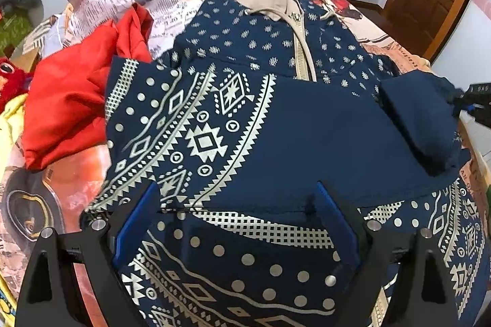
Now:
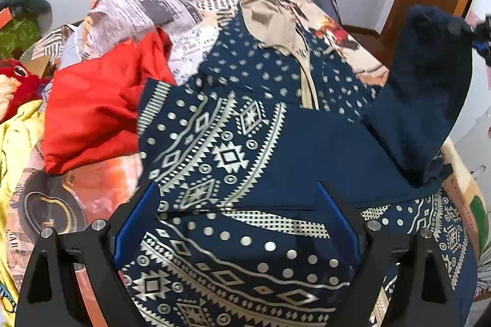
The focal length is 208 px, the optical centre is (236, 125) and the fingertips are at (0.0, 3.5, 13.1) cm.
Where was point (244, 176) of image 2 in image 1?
[222, 167]
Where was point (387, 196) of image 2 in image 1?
[401, 190]
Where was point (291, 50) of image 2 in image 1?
[282, 14]
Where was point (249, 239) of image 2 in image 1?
[222, 248]
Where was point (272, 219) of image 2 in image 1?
[252, 223]
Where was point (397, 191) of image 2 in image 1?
[413, 183]
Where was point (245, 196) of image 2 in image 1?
[219, 192]
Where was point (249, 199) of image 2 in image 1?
[224, 197]
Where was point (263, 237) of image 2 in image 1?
[240, 246]
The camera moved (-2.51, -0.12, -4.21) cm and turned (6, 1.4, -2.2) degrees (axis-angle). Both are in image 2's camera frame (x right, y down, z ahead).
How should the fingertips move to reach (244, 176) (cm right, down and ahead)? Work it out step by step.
In image 1: (222, 167)
Lens distortion: small
With the camera's turn undone = (222, 167) rotated by (-6, -1.4, 2.2) degrees = (214, 190)
Parallax in x = 214 - 244 = -30 px
Pixels from centre = 214 - 236 = -22 px
Depth = (focal length · move right - pixels from centre · move ahead) / parallax = (208 · (-2.51) - (-22) · (-4.21)) / (-30) = (-522.08 - 92.62) / (-30) = -614.7 / (-30) = 20.5 cm
Right of the camera = (x - centre x) · depth / focal length = (244 - 236) · 20.5 / 208 = 0.8 cm
Down from the camera = (y - centre y) · depth / focal length = (176 - 125) · 20.5 / 208 = 5.0 cm
Offset = (right, down, depth) - fingertips = (0.8, 5.0, 20.5) - (0.0, 3.5, 13.1) = (0.8, 1.5, 7.4) cm
Would closing now pinch that exact spot? no
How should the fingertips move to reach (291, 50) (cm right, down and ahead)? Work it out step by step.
In image 1: (282, 14)
Lens distortion: too large to triangulate
Depth by eye ≈ 28.5 cm
Right of the camera ≈ 8.0 cm
Down from the camera ≈ -11.1 cm
Offset = (right, down, depth) - fingertips = (8.0, -11.1, 28.5) - (0.0, 3.5, 13.1) = (8.0, -14.6, 15.4) cm
Would closing now pinch that exact spot? no
